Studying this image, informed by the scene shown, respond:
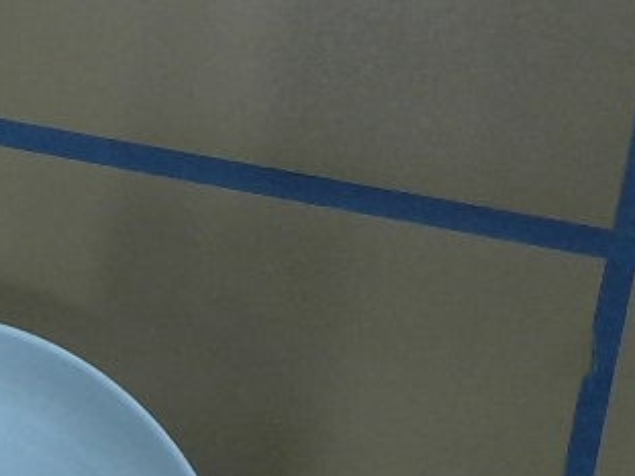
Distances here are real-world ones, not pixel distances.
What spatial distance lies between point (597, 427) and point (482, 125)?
11.2cm

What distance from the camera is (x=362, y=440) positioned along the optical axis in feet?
1.087

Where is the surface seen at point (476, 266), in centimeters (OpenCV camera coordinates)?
(5.5, 1.0, 34.1)

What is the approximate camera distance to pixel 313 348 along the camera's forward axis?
335mm

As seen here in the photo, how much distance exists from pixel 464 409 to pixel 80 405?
133 millimetres

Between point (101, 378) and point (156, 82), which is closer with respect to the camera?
point (101, 378)

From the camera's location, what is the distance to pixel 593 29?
35.4 centimetres

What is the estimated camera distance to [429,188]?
0.344 meters

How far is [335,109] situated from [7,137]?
12.0 cm

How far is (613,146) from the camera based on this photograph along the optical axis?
34.8 cm

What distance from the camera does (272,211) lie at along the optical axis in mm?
341

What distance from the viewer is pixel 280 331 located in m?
0.335

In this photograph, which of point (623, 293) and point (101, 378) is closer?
point (101, 378)

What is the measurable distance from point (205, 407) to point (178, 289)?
0.143 ft

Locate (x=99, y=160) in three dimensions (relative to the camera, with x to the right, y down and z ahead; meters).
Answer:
(-0.079, -0.029, 0.341)

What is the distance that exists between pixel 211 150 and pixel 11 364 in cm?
10.5

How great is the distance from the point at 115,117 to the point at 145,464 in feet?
0.414

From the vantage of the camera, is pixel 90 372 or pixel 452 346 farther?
pixel 452 346

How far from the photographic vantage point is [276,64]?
348mm

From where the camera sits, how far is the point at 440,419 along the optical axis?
333mm

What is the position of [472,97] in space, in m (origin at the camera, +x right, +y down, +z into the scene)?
(0.054, -0.049, 0.349)
